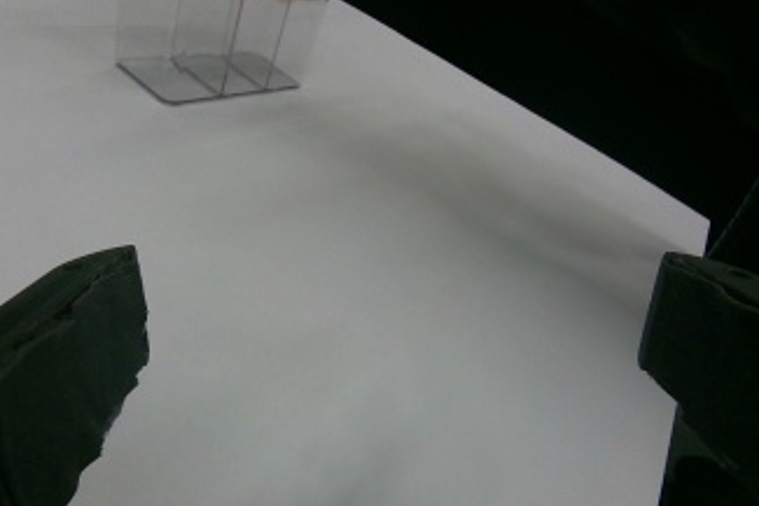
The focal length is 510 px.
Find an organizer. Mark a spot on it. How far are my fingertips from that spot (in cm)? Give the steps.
Where the fingertips would meet: at (388, 283), depth: about 11.4 cm
Organizer: at (211, 29), depth: about 30.2 cm
Forward = object depth - fingertip depth = 30.2 - 11.4 = 18.8 cm
Right of the fingertips: about -9.0 cm
Down from the fingertips: about -13.9 cm
Straight-line distance = sqrt(forward^2 + right^2 + down^2) = sqrt(18.8^2 + (-9.0)^2 + (-13.9)^2) = 25.1 cm
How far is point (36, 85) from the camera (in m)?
0.281
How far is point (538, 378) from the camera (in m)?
0.242
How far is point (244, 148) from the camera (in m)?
0.306
